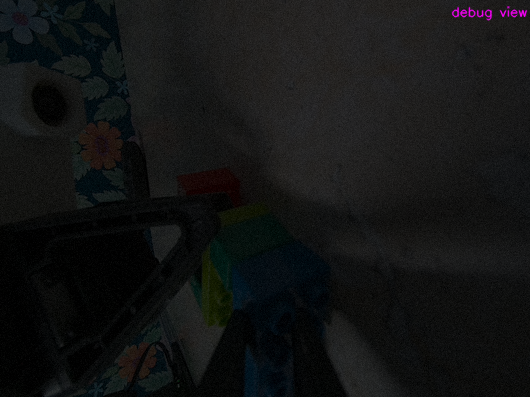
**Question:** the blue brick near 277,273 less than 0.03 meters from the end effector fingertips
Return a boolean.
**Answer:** True

